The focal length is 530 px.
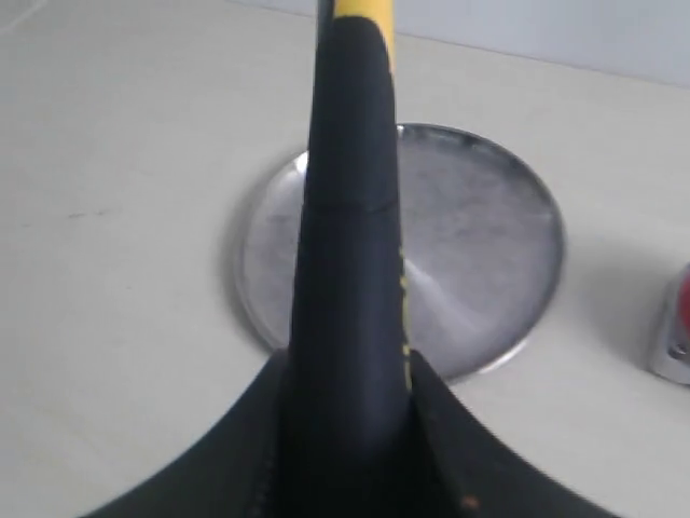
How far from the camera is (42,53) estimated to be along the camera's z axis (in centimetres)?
70.2

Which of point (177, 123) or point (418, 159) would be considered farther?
point (177, 123)

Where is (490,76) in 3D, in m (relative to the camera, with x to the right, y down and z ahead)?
(0.154, -0.169, 0.563)

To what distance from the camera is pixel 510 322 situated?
0.386 meters

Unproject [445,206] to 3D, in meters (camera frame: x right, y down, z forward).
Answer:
(0.088, -0.026, 0.457)

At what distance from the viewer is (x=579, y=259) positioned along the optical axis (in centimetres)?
42.1

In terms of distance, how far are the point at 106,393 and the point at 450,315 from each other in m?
0.265

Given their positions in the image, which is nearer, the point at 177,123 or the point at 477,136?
the point at 477,136

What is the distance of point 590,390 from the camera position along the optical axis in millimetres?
361

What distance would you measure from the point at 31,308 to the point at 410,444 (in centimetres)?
47.0

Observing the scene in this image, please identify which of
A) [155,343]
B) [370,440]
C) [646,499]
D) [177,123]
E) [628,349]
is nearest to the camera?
[370,440]

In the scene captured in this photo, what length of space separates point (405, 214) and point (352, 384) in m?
0.384

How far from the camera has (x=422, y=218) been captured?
454 millimetres

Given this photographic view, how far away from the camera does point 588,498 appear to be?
32.5 centimetres

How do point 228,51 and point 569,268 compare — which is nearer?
point 569,268

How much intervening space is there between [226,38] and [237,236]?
1.050 feet

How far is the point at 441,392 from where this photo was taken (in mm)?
89

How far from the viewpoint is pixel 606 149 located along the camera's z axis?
483 mm

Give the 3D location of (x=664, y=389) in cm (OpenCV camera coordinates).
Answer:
(21.3, 10.1, 35.5)

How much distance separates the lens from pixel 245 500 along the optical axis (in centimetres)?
6.2

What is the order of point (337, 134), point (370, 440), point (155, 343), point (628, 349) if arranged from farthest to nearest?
point (155, 343)
point (628, 349)
point (337, 134)
point (370, 440)

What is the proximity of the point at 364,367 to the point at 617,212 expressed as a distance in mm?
425

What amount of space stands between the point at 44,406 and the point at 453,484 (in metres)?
0.426
